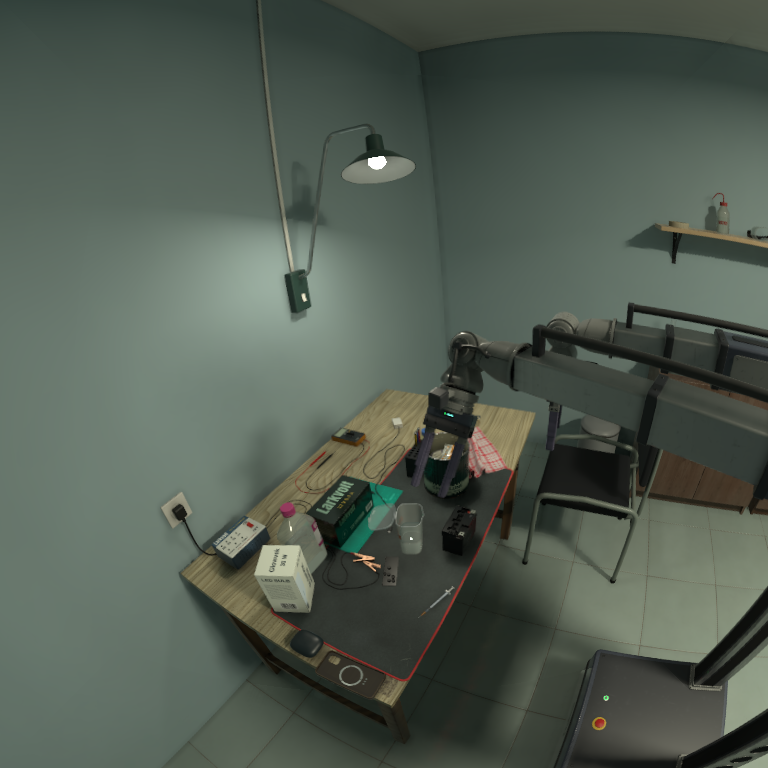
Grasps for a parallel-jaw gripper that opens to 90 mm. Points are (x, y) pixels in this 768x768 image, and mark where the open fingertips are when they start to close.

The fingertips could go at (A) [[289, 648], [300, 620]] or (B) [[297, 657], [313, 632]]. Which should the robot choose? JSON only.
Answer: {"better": "B", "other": "slips"}

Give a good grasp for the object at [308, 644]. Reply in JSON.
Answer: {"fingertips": [[295, 657], [315, 631]]}

